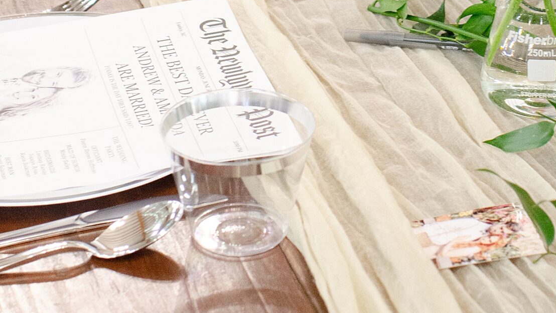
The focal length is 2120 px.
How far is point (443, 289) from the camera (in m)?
1.172
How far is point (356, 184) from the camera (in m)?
1.260
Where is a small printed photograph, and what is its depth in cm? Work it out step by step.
Pixel: (479, 236)
Edge pixels: (419, 240), (536, 232)
Size in pixels = √((536 − 419)² + (240 − 232)²) = 117 px
Actual size ≈ 6.8 cm
Distance from the camera = focal length × actual size / size in pixels = 2120 × 6.8 / 117 = 123.2 cm
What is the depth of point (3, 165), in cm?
126.9
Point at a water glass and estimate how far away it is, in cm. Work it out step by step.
Pixel: (238, 167)
Edge pixels: (235, 258), (239, 92)
Size in pixels = √((239 − 235)² + (258 − 92)²) = 166 px
Actual size ≈ 9.4 cm
Distance from the camera = focal length × actual size / size in pixels = 2120 × 9.4 / 166 = 120.0 cm
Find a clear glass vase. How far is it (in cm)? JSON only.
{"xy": [539, 20], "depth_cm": 133.6}
